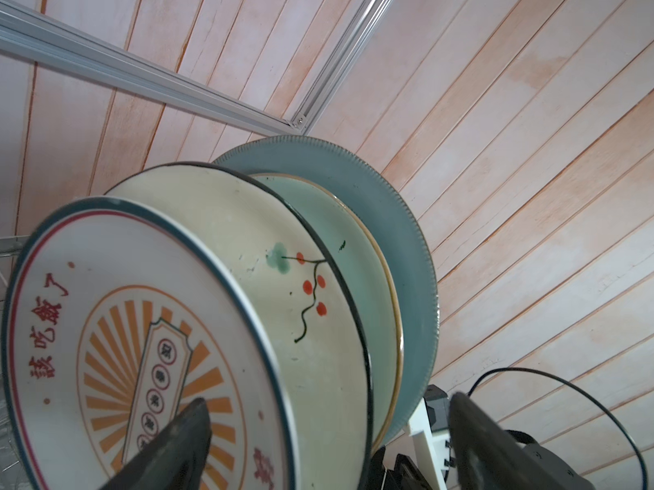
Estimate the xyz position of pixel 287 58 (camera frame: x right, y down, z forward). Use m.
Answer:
(-0.073, -0.320, 0.512)

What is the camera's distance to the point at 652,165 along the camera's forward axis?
0.43 meters

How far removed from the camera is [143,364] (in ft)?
0.42

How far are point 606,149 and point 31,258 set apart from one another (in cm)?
70.4

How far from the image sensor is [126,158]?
1.404 feet

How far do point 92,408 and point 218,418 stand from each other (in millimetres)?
85

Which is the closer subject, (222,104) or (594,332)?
(222,104)

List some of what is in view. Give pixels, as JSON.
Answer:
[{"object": "red-berry sprig", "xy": [321, 309]}, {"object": "pale green plate", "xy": [362, 280]}]

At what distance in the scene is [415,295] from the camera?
164 millimetres

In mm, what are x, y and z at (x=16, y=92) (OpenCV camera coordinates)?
(-326, -151, 294)

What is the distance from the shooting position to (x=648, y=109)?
42.9 centimetres

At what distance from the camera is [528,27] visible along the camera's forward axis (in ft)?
1.55

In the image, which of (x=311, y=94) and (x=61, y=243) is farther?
(x=311, y=94)

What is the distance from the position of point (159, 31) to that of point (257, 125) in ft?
0.70

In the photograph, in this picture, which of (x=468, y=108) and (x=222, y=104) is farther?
(x=468, y=108)

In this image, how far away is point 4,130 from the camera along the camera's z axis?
306 millimetres

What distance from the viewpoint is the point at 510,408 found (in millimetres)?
558

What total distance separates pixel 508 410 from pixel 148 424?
67.7 cm
